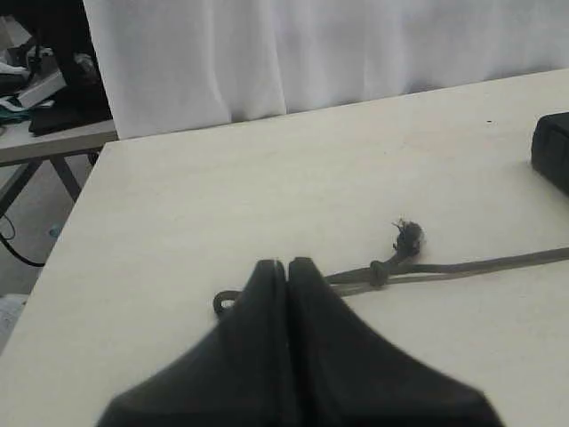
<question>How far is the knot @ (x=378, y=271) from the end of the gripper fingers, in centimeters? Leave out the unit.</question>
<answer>26.3</answer>
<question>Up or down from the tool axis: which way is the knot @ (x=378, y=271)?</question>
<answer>down</answer>
